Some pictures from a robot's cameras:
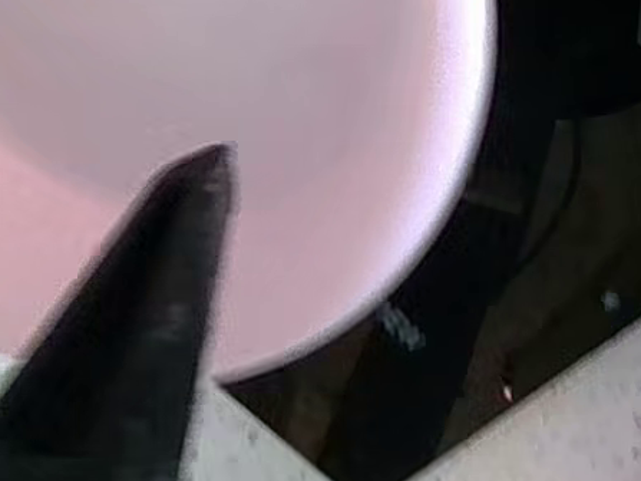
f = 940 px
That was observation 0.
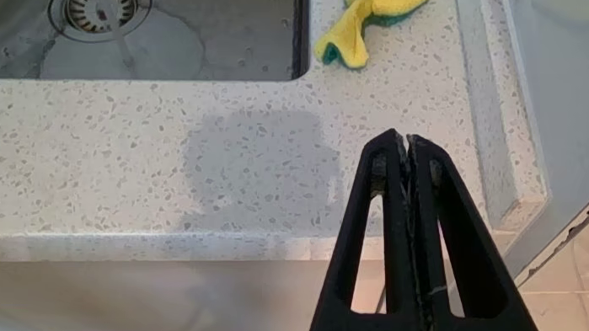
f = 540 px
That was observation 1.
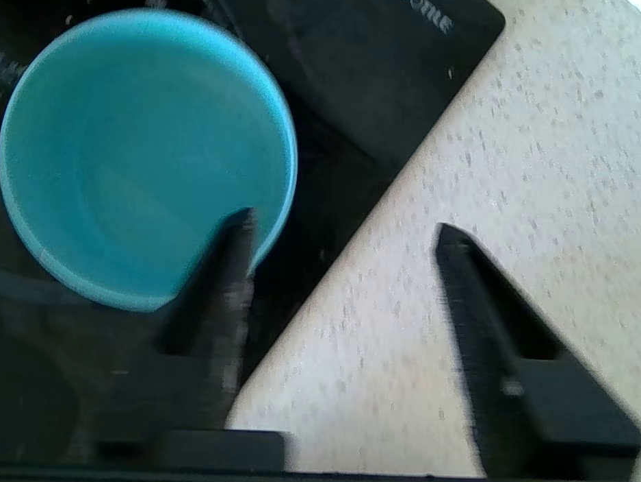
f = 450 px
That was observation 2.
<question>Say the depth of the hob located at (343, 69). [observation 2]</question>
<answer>Somewhere near 9.2 inches.</answer>
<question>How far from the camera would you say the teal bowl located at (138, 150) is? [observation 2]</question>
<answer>I'd say 7.9 inches.</answer>
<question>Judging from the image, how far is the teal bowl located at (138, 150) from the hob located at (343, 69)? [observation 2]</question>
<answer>Best guess: 4.4 inches.</answer>
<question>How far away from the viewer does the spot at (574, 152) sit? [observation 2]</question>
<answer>Estimated at 10.2 inches.</answer>
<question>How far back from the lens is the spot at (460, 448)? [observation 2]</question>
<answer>Maybe 9.9 inches.</answer>
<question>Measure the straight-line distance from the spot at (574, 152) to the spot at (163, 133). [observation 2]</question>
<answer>roughly 8.8 inches</answer>
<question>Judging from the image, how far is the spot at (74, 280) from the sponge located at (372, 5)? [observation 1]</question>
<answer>Somewhere around 10.0 inches.</answer>
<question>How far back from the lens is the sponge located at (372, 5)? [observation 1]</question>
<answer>The sponge located at (372, 5) sits about 13.6 inches away.</answer>
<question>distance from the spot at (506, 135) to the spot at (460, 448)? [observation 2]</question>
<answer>They're about 6.9 inches apart.</answer>
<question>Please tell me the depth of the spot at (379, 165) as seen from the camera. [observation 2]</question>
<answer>The depth is 9.4 inches.</answer>
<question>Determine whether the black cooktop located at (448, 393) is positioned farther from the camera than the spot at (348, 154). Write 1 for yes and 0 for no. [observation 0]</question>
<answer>1</answer>
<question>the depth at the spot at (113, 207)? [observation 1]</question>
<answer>Somewhere near 11.9 inches.</answer>
